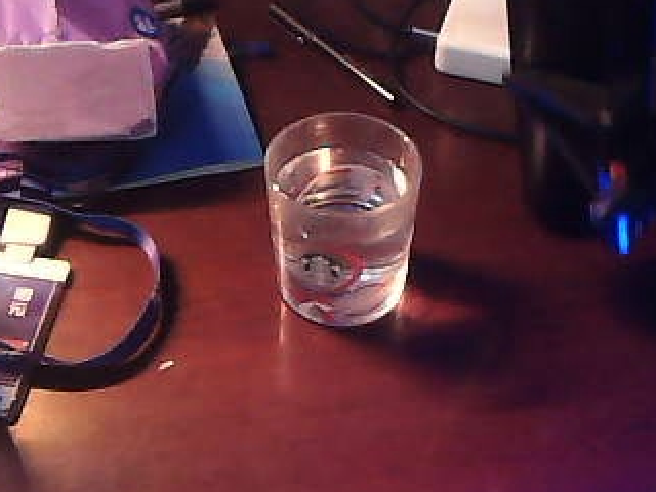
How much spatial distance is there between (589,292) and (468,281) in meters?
0.071

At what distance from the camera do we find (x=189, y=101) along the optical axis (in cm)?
62.2

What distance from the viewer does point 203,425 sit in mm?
467

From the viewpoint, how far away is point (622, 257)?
1.813 feet

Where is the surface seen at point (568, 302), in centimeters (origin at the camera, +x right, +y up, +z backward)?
(13.9, -3.2, -52.7)

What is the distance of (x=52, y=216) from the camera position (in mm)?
558

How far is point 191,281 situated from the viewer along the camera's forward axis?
532mm

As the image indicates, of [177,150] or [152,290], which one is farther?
[177,150]

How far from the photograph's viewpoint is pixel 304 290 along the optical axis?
496 millimetres

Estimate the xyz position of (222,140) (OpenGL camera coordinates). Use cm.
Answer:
(-6.7, 6.6, -60.3)

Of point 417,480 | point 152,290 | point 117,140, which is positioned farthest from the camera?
point 117,140

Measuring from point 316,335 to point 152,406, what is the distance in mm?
95

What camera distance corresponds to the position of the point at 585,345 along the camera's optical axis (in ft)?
1.661

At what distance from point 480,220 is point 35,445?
0.285m

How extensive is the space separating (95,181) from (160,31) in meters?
0.115

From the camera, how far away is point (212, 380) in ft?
1.596

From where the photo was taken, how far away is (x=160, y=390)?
18.98 inches

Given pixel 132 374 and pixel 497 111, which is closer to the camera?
pixel 132 374

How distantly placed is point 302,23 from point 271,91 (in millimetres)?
74

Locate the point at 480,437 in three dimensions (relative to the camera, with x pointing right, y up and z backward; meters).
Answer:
(0.078, -0.098, -0.464)

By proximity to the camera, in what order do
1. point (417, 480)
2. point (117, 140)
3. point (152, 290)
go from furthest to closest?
point (117, 140) → point (152, 290) → point (417, 480)

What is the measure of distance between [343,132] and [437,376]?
0.138 meters

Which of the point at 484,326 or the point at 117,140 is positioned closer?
the point at 484,326
